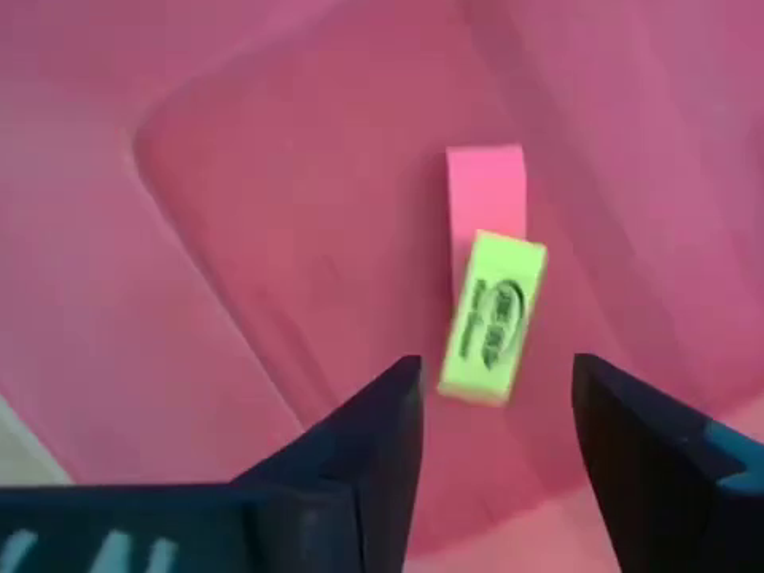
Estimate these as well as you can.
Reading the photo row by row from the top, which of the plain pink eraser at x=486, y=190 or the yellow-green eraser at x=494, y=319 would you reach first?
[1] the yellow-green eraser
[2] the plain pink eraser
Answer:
2
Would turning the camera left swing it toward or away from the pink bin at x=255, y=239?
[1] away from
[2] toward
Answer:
2
